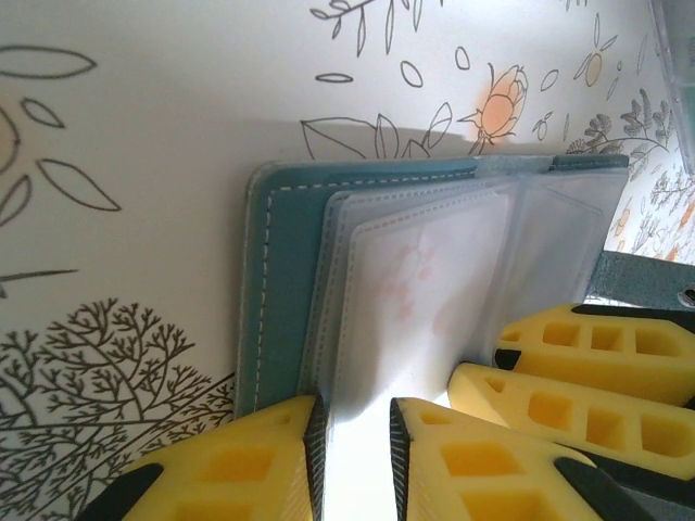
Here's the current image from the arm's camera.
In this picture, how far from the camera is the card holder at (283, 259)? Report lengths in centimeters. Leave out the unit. 7.8
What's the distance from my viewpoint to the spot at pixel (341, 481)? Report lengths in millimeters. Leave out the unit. 118
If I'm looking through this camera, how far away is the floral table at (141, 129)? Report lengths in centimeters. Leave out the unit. 5.7
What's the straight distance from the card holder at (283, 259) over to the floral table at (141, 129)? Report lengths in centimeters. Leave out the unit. 3.2
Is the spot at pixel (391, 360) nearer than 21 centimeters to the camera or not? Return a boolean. True
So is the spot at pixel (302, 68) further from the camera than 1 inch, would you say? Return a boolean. True
